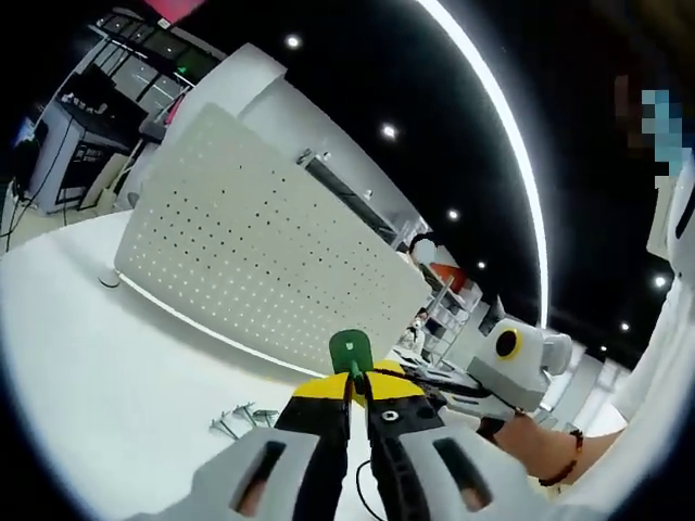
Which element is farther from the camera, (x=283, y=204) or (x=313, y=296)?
(x=313, y=296)

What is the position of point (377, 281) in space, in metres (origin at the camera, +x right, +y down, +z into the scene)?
(0.057, 0.036, 0.540)

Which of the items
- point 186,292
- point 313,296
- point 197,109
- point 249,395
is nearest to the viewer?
point 249,395

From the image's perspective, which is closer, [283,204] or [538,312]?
[283,204]

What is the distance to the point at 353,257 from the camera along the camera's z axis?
0.49m

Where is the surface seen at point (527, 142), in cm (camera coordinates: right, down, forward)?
(167.4, -118.9, 148.6)

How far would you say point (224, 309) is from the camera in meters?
0.39

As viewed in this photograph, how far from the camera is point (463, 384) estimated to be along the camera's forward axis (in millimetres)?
159

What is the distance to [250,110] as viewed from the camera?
2.09 meters

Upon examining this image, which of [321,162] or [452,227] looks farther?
[452,227]

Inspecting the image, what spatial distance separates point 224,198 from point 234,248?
9.1 cm

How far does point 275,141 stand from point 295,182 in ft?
8.35

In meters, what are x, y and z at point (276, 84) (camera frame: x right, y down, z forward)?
(-0.975, -2.307, 2.101)

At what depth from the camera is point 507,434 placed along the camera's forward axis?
0.11 metres

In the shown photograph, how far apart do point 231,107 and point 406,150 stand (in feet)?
7.44

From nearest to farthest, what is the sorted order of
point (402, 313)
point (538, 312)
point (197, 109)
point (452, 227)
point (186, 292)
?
1. point (186, 292)
2. point (402, 313)
3. point (197, 109)
4. point (452, 227)
5. point (538, 312)

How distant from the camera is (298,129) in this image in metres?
2.45

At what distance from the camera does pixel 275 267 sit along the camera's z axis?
1.371 feet

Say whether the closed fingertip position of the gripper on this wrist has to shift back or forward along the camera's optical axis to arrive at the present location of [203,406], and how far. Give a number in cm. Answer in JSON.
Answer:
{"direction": "forward", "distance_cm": 9.4}

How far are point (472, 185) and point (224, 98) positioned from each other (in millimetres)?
3251

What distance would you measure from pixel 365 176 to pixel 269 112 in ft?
5.27

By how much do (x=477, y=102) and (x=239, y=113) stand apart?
102.72 inches

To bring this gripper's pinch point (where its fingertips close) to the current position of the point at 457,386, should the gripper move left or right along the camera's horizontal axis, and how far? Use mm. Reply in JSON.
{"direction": "right", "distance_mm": 89}

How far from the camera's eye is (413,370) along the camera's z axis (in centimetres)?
16.3

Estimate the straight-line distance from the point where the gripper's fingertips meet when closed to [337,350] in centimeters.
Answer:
0.7

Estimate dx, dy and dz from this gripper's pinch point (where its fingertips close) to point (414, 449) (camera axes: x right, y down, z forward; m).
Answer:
(0.019, 0.000, -0.078)

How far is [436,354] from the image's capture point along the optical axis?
4.50 m
